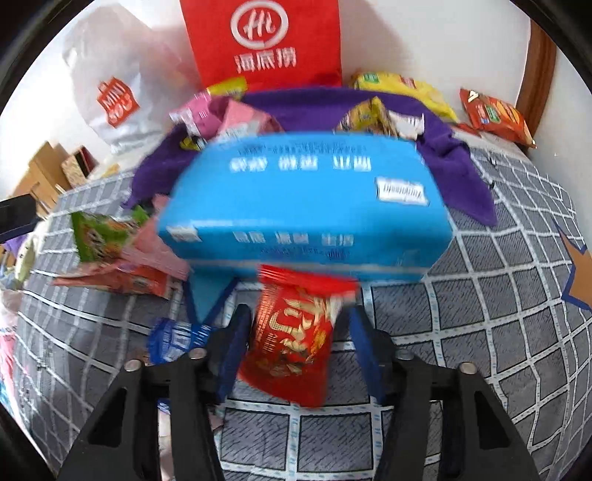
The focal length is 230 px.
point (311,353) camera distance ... 9.7 centimeters
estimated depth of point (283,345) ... 9.9 centimeters
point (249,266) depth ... 13.0 centimeters
